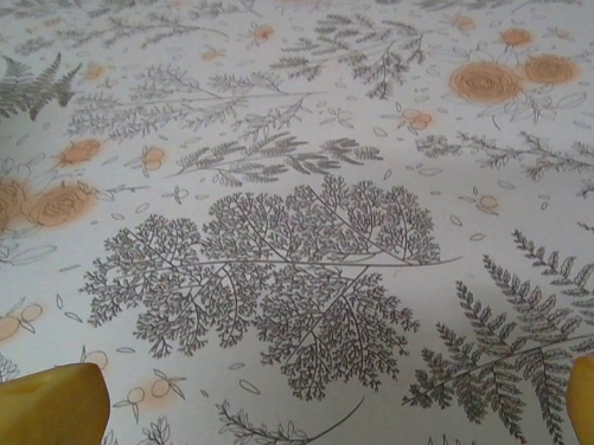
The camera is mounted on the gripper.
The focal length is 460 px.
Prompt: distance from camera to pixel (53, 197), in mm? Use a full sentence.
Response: Pixel (53, 197) sits 247 mm from the camera.

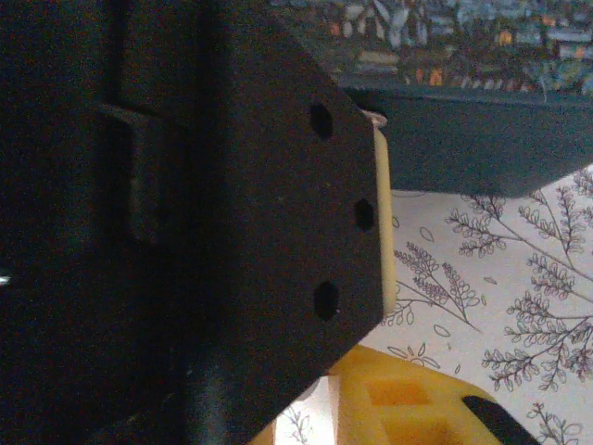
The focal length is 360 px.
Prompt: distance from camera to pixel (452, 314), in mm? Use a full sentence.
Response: Pixel (452, 314) sits 137 mm from the camera.

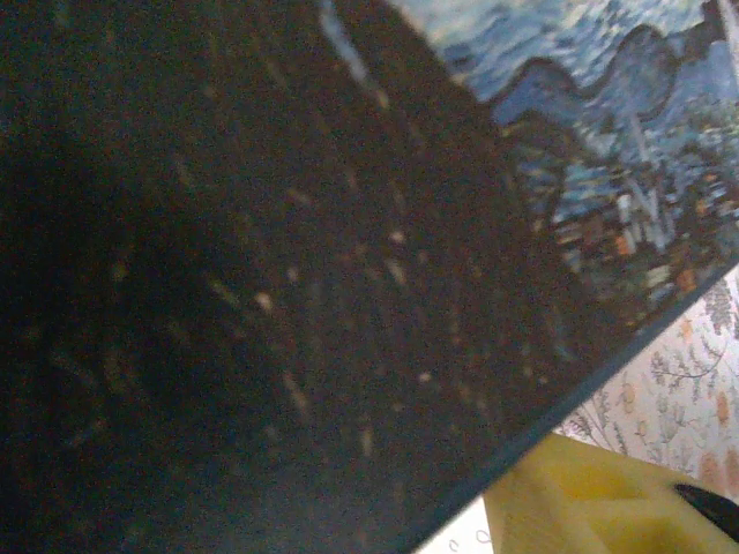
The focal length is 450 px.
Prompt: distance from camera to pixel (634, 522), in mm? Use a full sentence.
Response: Pixel (634, 522) sits 56 mm from the camera.

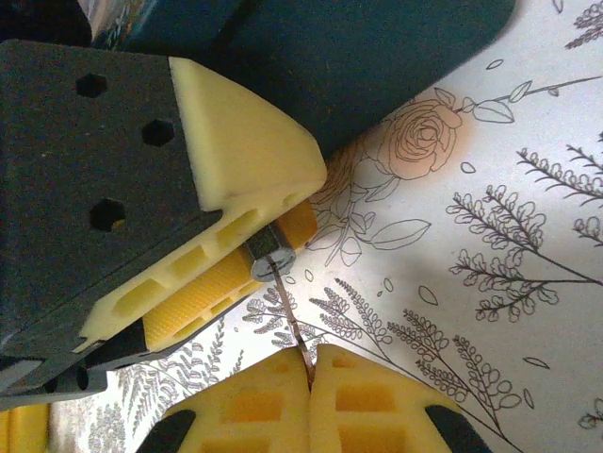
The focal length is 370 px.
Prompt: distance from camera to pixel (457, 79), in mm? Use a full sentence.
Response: Pixel (457, 79) sits 109 mm from the camera.

